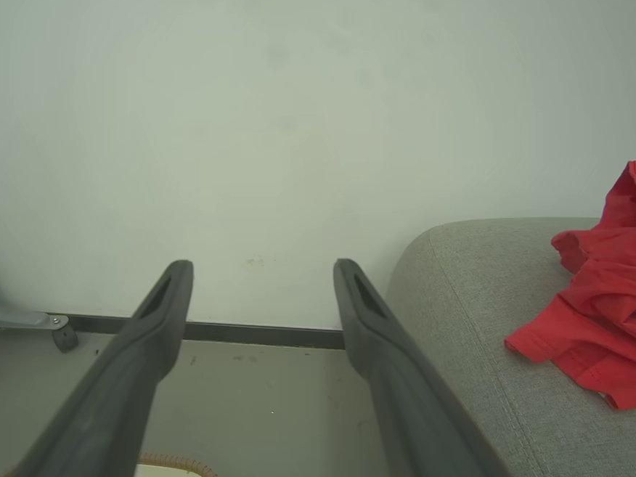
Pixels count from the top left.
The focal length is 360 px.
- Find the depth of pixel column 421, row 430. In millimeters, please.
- about 62 mm
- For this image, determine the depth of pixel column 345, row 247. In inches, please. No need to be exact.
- about 25 in
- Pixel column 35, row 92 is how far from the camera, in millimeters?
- about 531 mm
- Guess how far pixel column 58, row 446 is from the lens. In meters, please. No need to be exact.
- about 0.05 m
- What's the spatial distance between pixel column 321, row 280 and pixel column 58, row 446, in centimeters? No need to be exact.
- about 62 cm
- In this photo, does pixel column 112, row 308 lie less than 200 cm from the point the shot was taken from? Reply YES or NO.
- YES
